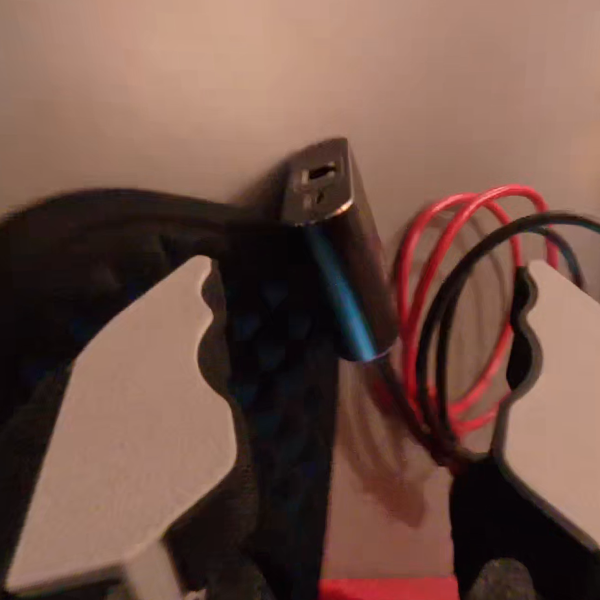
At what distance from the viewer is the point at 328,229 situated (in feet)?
0.469

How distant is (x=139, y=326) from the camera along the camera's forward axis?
0.104 metres

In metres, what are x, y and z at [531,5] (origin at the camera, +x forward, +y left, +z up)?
(0.341, -0.163, 0.206)

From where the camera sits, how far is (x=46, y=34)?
146mm

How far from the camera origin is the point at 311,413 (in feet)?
0.637

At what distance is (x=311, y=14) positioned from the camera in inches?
8.15

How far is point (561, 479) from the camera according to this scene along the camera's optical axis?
67 mm

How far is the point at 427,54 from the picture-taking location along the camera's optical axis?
0.262m

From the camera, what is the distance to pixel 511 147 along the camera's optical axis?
1.097 ft

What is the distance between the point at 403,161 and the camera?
253 millimetres
